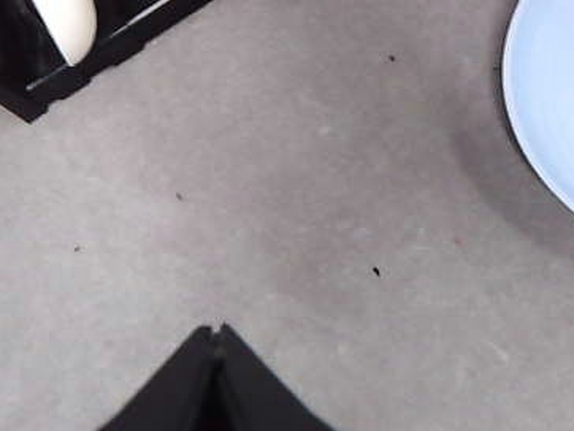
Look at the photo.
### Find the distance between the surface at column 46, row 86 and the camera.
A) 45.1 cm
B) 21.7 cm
A

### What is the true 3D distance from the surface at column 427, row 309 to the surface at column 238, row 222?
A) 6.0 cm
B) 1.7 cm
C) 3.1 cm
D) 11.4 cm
D

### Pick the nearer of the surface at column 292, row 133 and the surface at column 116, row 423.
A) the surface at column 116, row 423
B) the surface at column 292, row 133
A

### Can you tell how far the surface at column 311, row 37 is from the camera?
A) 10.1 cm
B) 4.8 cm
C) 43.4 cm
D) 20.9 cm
C

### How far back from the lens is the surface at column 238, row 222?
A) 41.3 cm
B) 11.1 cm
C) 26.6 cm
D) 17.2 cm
A

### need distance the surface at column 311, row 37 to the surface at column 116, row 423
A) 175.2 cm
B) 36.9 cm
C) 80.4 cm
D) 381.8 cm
B

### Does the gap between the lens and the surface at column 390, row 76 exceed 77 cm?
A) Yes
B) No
B

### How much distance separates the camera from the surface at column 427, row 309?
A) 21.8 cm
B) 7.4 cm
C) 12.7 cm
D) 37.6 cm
D

